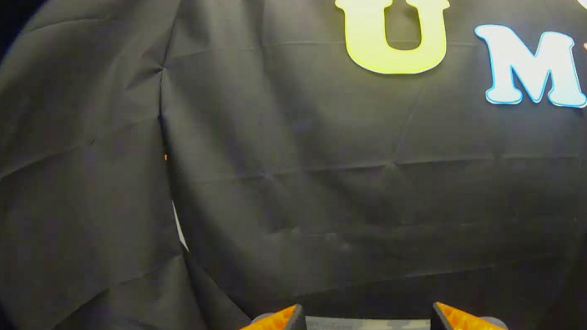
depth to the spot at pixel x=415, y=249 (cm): 66.3
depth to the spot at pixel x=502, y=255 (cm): 59.3
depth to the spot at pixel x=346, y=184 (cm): 69.2
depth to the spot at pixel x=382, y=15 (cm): 64.5
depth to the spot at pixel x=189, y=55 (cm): 65.6
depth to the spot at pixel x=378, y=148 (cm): 67.4
